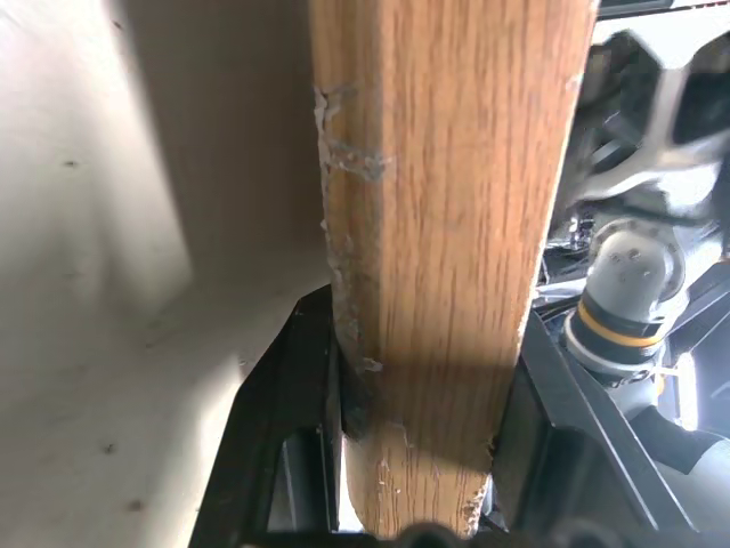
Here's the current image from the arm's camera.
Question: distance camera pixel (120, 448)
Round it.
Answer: ~7 cm.

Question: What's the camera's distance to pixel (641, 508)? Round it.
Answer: ~5 cm.

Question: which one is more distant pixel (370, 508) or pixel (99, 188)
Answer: Pixel (370, 508).

